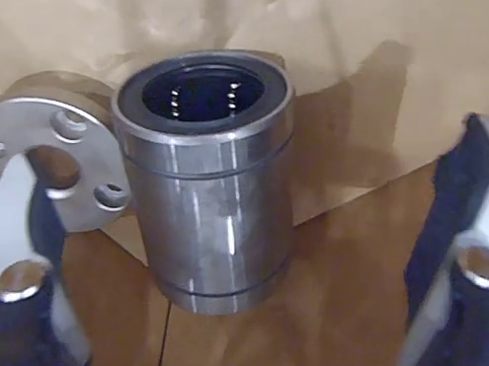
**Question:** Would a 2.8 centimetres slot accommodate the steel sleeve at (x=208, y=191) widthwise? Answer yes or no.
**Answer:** No

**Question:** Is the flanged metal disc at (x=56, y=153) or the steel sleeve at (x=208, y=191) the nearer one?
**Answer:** The steel sleeve

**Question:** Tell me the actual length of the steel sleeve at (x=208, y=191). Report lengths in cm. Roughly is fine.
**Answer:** Approx. 8 centimetres

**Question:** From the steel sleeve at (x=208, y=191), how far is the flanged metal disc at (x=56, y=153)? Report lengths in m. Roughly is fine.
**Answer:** Approx. 0.06 metres

